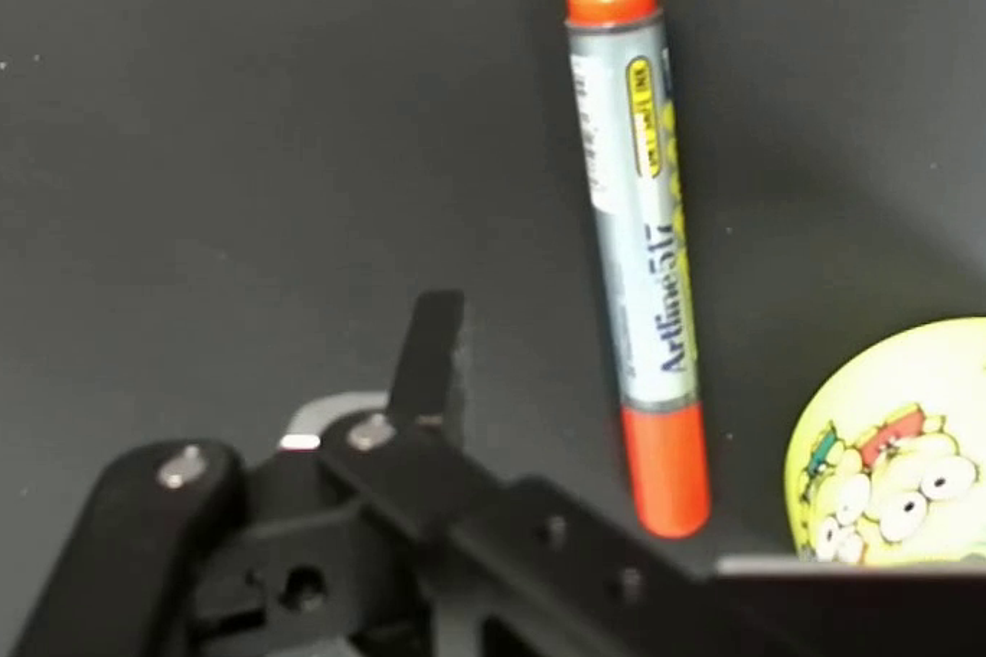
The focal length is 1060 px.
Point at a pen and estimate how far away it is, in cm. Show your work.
Position in the image: (650, 248)
Edge pixels: (600, 262), (687, 253)
Apparent size = √((687 - 600)² + (262 - 253)²) = 87 px
Real size ≈ 1.8 cm
Depth = focal length × real size / apparent size = 1060 × 1.8 / 87 = 21.9 cm
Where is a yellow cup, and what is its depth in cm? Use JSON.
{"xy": [917, 480], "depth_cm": 20.2}
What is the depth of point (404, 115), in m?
0.23
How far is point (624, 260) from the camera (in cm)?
22.1
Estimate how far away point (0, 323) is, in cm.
25.2
